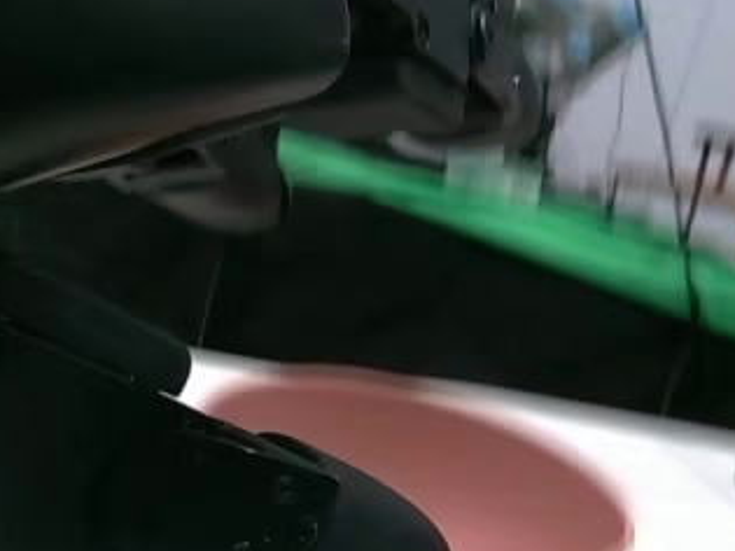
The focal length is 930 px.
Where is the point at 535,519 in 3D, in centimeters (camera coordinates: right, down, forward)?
(5.1, 7.5, 28.0)

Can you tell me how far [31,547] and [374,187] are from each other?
35.05 inches

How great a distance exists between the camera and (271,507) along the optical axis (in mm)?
108

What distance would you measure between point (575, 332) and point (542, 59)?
0.619 metres

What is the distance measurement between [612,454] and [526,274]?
403mm

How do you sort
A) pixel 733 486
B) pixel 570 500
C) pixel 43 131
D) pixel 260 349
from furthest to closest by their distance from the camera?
pixel 260 349 > pixel 733 486 > pixel 570 500 > pixel 43 131

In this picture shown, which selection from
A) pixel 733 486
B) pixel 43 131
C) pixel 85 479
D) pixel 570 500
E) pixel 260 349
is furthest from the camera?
pixel 260 349

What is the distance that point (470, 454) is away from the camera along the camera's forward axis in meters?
0.299

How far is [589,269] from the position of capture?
980mm

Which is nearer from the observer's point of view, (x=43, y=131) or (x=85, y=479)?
(x=43, y=131)

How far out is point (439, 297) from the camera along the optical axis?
97.3cm

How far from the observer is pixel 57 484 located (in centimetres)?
9.3

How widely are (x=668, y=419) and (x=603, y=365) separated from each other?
0.344 ft

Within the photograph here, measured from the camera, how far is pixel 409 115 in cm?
12.8

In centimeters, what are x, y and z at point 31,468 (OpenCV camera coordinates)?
(-3.3, 1.9, 9.1)

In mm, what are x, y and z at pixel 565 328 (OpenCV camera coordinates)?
(211, 56, 985)

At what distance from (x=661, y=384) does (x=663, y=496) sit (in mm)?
514

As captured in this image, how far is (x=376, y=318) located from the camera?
38.21 inches

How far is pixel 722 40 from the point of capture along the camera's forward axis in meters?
2.186

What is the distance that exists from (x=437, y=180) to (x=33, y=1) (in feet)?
3.435

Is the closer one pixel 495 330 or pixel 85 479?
pixel 85 479

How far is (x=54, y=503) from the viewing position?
9.3 cm
